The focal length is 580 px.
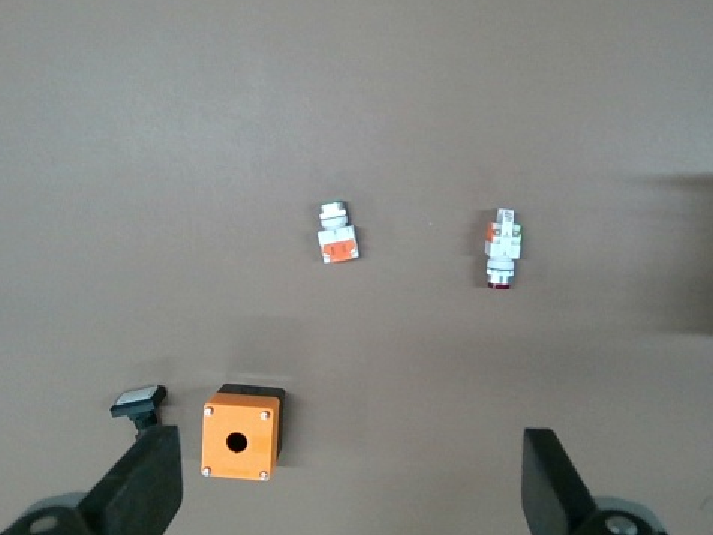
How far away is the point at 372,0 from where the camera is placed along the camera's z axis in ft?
1.963

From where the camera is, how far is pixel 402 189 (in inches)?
24.53

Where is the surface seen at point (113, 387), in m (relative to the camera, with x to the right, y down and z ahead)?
(-0.273, 0.134, 0.674)

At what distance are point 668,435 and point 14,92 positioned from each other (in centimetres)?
81.5

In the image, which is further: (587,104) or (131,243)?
(131,243)

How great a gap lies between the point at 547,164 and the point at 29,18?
577mm

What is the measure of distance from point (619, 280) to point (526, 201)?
13.5cm

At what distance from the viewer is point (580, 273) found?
2.042ft

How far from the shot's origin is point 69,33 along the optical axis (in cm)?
62.4

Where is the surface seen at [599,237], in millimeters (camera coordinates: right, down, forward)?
(265, -33, 616)

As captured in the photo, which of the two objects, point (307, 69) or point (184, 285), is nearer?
point (307, 69)

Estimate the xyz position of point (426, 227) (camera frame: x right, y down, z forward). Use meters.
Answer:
(0.076, -0.044, 0.627)

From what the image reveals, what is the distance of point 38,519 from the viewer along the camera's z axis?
4.35 inches

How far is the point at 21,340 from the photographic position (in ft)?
2.209

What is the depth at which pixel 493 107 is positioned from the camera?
23.81 inches

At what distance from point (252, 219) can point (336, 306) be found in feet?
0.432

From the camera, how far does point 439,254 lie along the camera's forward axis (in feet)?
2.066

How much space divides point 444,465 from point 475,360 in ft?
0.414

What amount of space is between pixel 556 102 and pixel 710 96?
16.5cm

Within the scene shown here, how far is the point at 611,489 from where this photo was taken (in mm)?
652

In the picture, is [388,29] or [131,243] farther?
[131,243]
